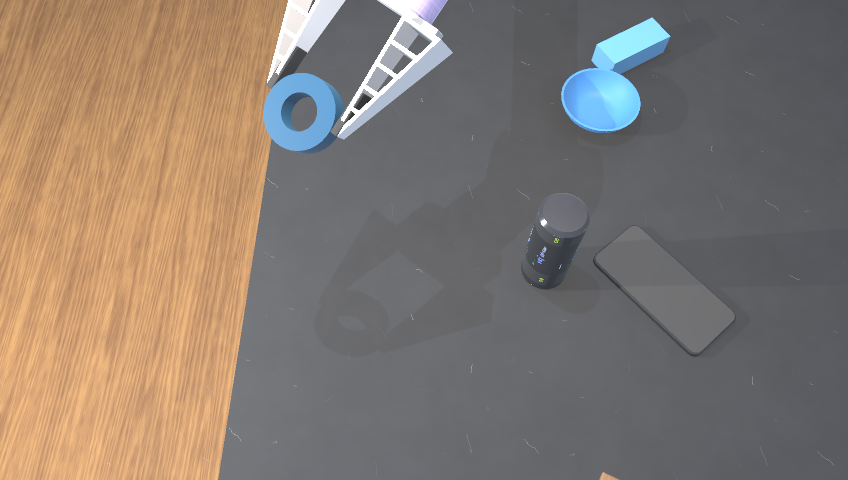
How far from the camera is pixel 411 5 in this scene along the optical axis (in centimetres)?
58.0

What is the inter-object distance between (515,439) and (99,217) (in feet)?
3.738

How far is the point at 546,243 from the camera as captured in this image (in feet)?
2.582

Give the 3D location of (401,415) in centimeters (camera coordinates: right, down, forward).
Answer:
(-2.4, 18.6, 80.6)

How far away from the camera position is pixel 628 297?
87.7cm

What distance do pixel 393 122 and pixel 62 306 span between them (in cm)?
89.0

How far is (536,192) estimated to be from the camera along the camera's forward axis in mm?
942

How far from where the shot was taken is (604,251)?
89.7 centimetres

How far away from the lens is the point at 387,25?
1.065 m

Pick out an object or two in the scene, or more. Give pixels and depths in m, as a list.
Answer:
- block (631,47): 1.017 m
- can (554,240): 0.774 m

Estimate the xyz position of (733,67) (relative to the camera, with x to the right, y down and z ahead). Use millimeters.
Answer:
(426, -237, 1048)

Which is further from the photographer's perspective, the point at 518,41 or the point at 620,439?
the point at 518,41

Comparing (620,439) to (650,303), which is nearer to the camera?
(620,439)

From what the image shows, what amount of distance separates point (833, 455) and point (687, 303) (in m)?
0.213

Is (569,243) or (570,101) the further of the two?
(570,101)

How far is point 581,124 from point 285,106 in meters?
0.455

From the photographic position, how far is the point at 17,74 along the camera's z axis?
5.788 ft

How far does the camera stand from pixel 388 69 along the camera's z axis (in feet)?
1.941
